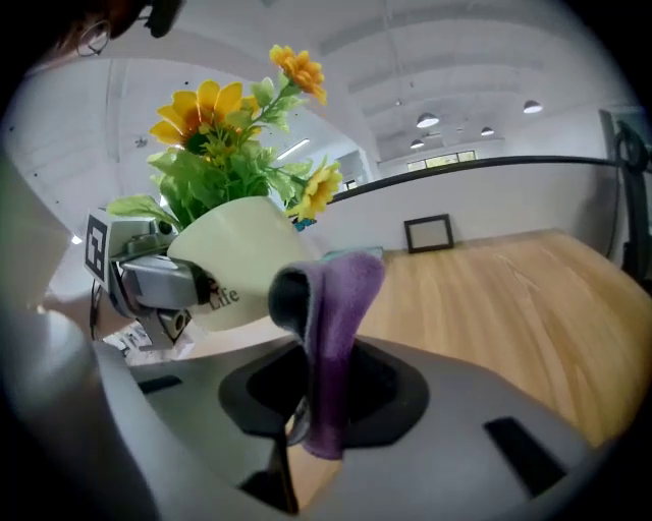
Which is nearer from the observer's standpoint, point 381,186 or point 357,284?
point 357,284

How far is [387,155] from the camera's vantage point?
192.08 inches

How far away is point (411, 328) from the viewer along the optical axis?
24.1 cm

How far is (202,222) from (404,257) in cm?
52.6

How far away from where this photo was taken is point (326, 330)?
75 mm

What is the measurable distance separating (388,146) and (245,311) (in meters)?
6.650

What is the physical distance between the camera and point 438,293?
0.285 metres

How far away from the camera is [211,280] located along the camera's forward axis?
7.8 centimetres

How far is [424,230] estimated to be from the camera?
460 millimetres

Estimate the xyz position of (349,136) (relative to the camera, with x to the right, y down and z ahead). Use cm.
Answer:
(48.4, -245.9, 264.9)

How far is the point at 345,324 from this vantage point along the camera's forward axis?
0.077m

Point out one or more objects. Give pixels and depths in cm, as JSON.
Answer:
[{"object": "fuzzy purple cloth", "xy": [331, 335], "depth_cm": 7.4}]

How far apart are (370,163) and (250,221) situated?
5.413m

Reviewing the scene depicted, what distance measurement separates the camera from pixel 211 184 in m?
0.090

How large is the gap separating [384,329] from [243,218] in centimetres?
28.7

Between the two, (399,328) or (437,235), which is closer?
(399,328)

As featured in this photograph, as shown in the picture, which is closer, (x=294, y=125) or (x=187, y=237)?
(x=187, y=237)

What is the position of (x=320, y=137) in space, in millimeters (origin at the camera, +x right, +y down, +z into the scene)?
(-178, -3603, 3953)
